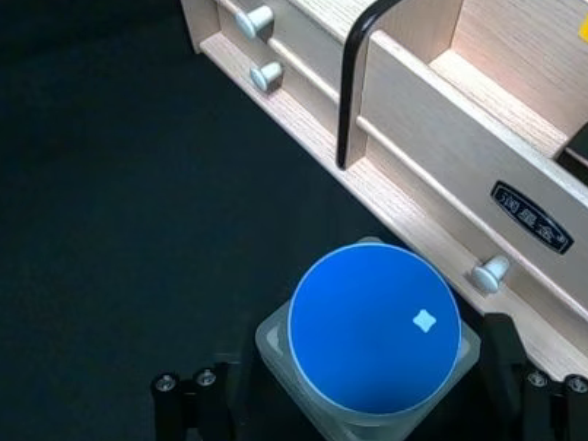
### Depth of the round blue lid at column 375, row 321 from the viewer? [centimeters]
17.7

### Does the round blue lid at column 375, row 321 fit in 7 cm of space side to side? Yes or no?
yes

